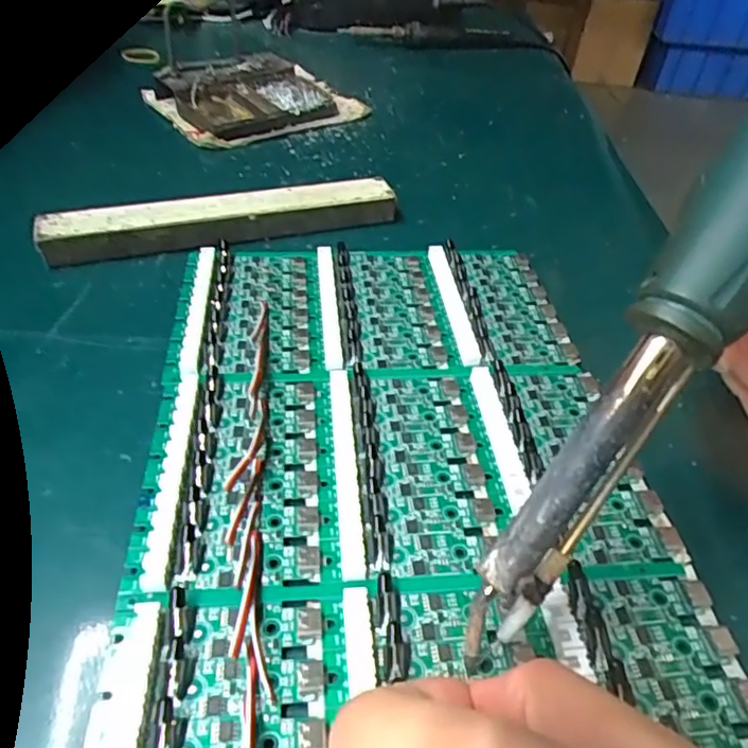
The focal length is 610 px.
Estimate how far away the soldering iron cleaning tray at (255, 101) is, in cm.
50.8
